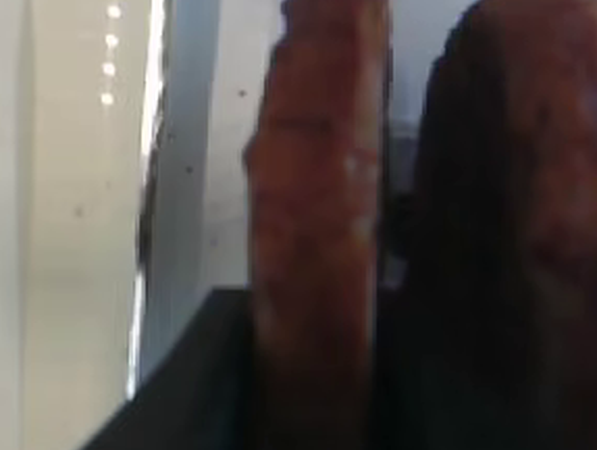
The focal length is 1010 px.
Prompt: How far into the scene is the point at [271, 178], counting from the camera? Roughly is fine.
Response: I'd estimate 4 in.

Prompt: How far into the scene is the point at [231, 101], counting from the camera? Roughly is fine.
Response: I'd estimate 7 in.

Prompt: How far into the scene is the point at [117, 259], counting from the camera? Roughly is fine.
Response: I'd estimate 8 in.

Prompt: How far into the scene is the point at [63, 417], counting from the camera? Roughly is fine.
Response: I'd estimate 8 in.

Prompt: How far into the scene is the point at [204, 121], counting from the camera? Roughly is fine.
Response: I'd estimate 7 in.

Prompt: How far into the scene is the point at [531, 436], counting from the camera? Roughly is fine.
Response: I'd estimate 3 in.

